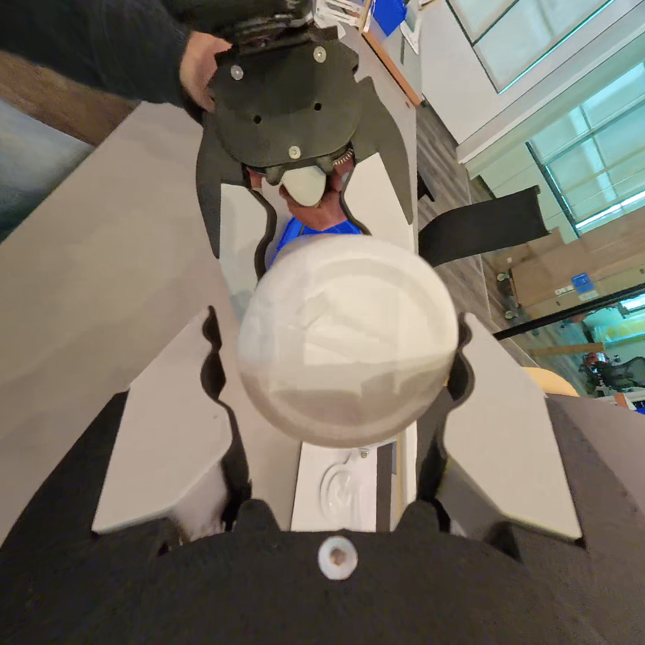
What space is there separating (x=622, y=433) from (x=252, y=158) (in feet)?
1.725

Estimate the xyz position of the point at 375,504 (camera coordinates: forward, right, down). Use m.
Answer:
(0.521, 0.093, 0.312)

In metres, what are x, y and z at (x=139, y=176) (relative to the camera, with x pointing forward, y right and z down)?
(0.477, -0.256, -0.202)

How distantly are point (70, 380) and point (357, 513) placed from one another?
42.2 cm

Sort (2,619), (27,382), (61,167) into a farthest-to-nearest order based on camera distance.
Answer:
(61,167) > (27,382) > (2,619)

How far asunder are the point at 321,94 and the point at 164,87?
15.4 centimetres

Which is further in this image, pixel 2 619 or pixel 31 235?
pixel 31 235

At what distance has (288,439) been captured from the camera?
0.466 m

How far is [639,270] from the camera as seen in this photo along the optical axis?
2.922 meters

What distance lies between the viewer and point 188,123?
57.9cm

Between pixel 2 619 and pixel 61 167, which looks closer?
pixel 2 619

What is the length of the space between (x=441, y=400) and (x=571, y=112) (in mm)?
5956

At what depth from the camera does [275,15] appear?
10.6 centimetres

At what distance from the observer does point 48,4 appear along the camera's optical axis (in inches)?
9.30

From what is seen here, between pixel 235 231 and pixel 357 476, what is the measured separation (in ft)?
1.524

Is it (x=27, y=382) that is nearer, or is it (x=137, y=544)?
(x=137, y=544)

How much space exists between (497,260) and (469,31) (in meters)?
2.754

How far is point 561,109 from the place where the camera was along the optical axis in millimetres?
4113

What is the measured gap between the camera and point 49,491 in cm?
6.3

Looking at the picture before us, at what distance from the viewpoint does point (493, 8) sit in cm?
381.2

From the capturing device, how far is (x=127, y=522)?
5.7 cm

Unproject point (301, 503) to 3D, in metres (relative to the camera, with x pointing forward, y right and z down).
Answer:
(0.436, -0.028, 0.257)

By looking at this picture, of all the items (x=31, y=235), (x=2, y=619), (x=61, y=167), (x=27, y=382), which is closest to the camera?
(x=2, y=619)
